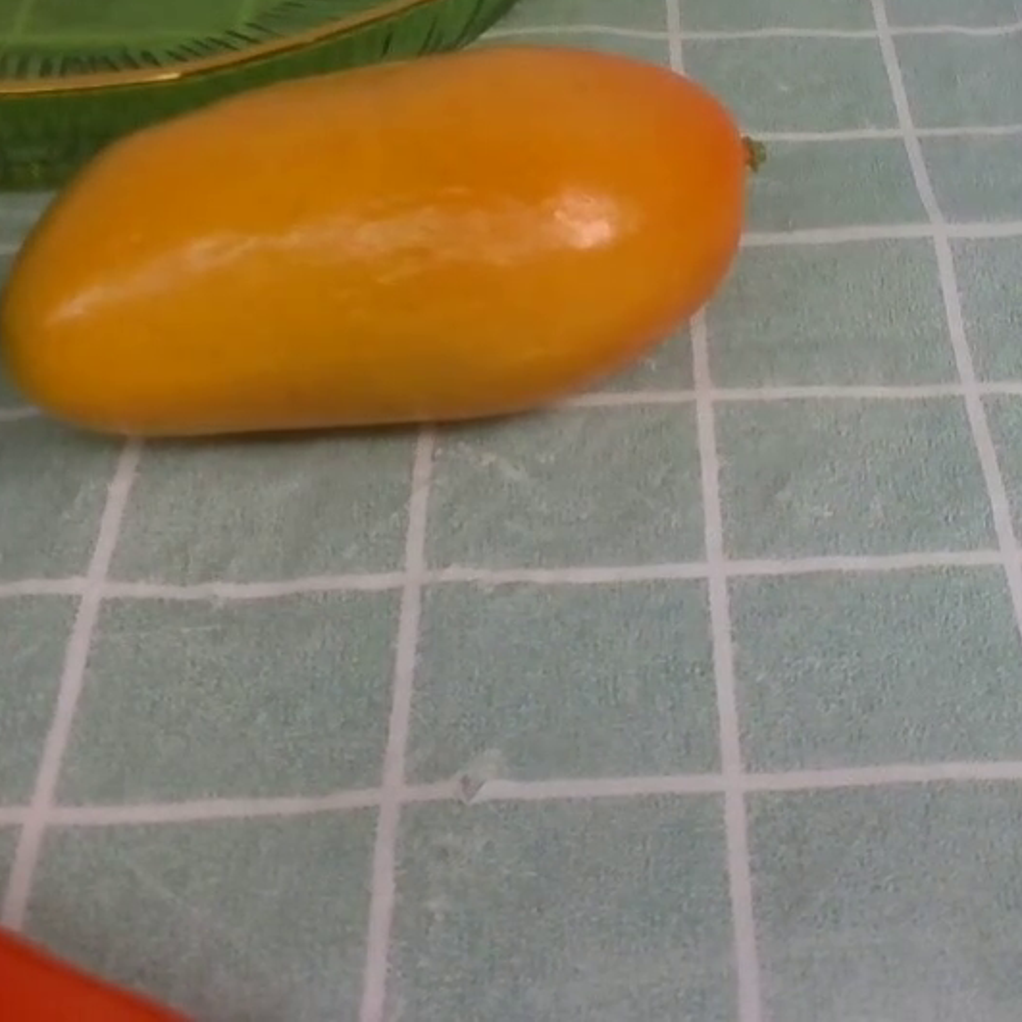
Width of the mango please.
A) 3 cm
B) 6 cm
B)
Give me the depth of the mango.
A) 26 cm
B) 79 cm
C) 45 cm
D) 15 cm
A)
How long is the mango in actual size?
A) 11 cm
B) 33 cm
C) 7 cm
D) 19 cm
A)
